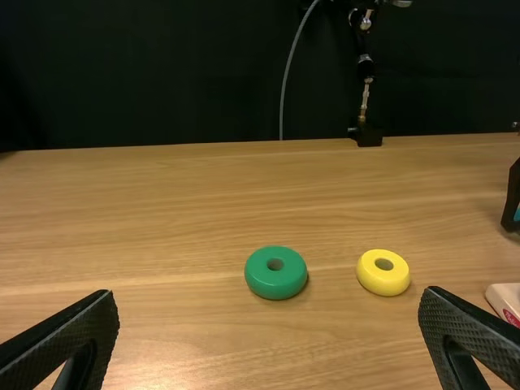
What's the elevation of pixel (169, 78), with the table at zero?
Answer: 105 millimeters
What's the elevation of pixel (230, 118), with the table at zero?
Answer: 20 millimeters
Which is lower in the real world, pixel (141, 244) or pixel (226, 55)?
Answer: Pixel (141, 244)
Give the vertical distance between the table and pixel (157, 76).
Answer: 109 millimeters
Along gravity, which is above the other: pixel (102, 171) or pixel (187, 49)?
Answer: Pixel (187, 49)
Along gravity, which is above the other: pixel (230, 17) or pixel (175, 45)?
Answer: Pixel (230, 17)
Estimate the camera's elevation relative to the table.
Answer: 223 millimeters
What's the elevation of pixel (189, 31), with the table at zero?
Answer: 187 millimeters
